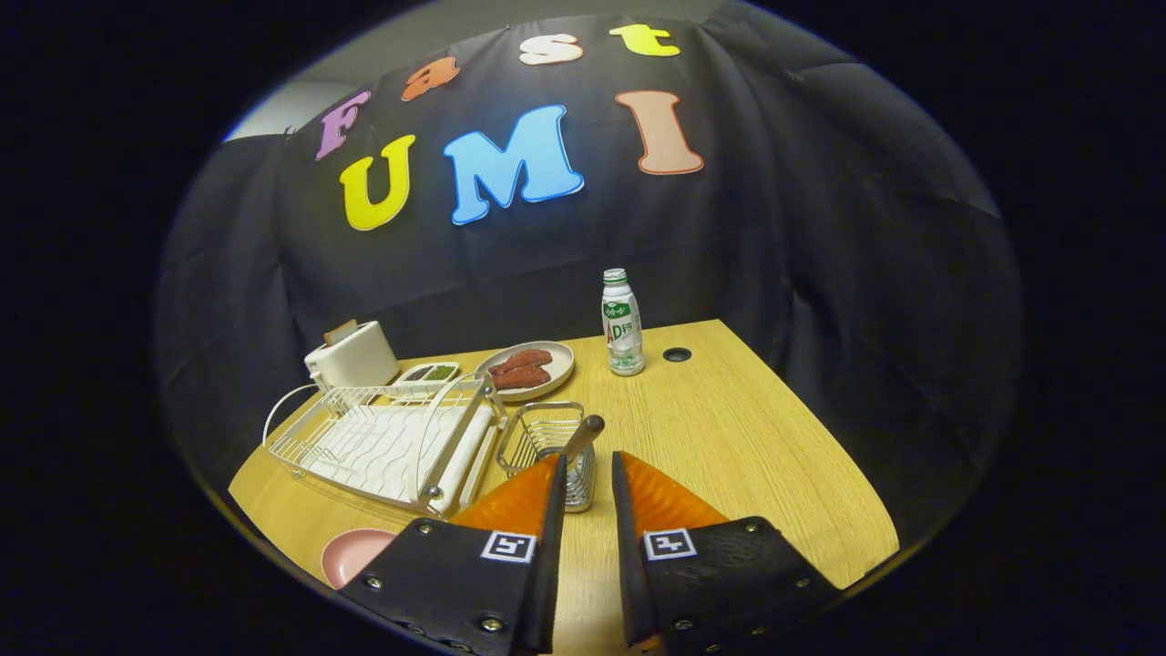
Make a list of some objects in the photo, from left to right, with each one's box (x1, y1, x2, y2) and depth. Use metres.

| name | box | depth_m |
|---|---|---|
| white dish rack | [263, 373, 508, 519] | 0.382 |
| white toaster | [304, 321, 400, 392] | 0.529 |
| colorful foam letter | [443, 105, 584, 225] | 0.532 |
| white plate | [476, 341, 574, 403] | 0.569 |
| reddish brown sweet potato | [492, 364, 550, 390] | 0.525 |
| dark handled utensil | [562, 415, 605, 468] | 0.161 |
| white green bottle | [601, 268, 645, 375] | 0.460 |

